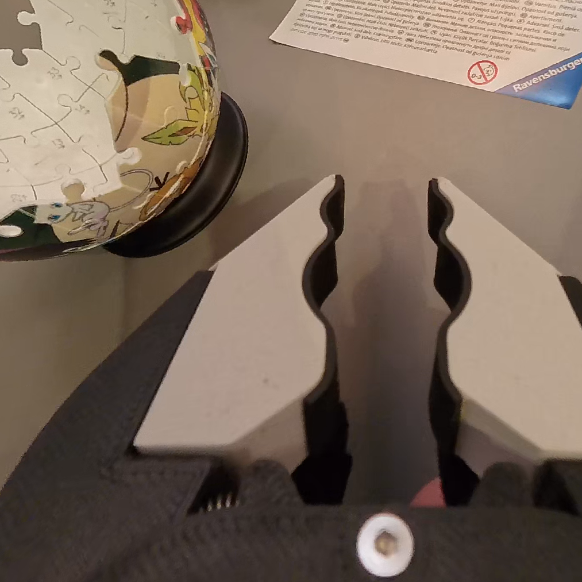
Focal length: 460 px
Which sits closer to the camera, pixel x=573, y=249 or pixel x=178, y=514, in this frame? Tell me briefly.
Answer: Of pixel x=573, y=249 and pixel x=178, y=514, nearest the camera position is pixel x=178, y=514.
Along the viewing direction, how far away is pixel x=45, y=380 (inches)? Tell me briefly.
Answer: From the lens, pixel x=45, y=380 is about 9.0in away.
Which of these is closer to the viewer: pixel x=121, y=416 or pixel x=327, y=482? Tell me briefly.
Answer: The nearer to the camera, of pixel x=121, y=416 and pixel x=327, y=482, is pixel x=121, y=416.
